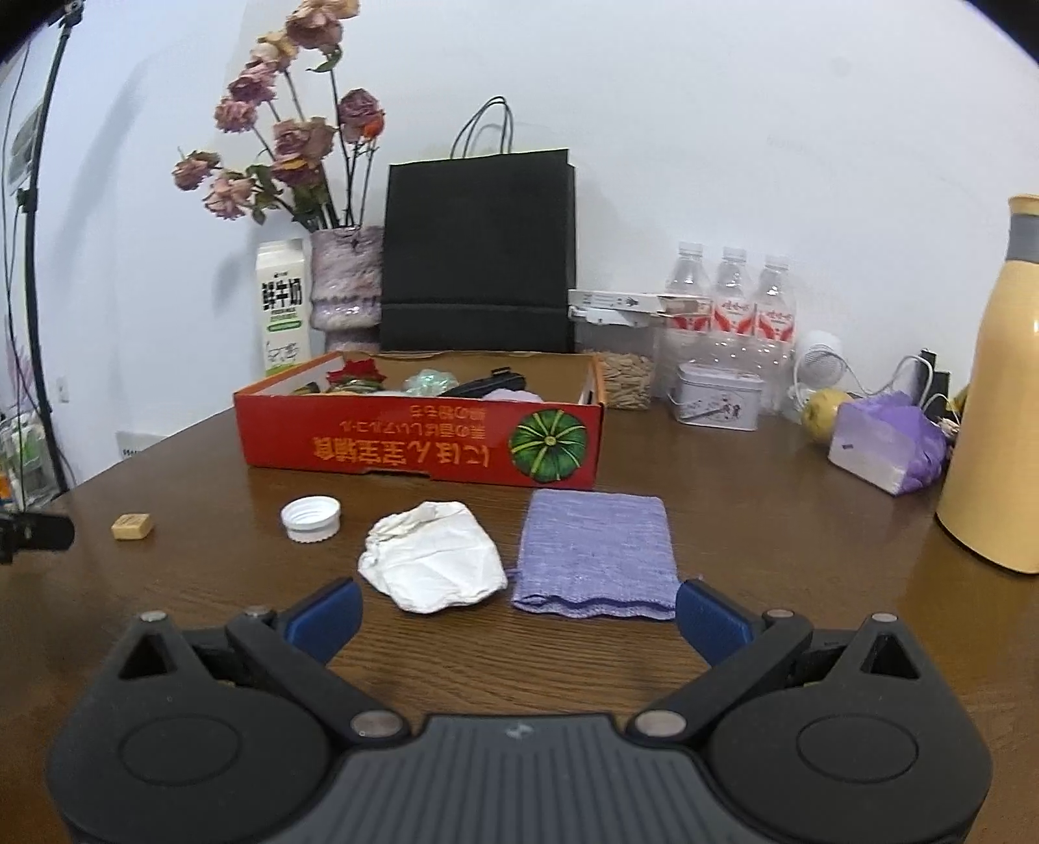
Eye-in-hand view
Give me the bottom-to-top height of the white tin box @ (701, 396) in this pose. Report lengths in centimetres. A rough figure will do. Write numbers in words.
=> Six centimetres
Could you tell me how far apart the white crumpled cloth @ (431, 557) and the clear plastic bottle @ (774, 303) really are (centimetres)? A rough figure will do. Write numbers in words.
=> Fifty-five centimetres
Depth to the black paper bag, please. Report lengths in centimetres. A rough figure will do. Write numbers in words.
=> Fifty-five centimetres
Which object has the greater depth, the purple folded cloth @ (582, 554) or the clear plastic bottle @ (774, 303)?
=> The clear plastic bottle
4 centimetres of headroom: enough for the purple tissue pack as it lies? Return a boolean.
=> False
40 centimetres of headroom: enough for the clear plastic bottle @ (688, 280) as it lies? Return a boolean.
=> True
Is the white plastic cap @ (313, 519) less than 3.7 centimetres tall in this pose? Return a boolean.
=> True
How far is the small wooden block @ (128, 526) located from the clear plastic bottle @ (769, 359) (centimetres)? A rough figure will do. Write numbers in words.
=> Seventy-two centimetres
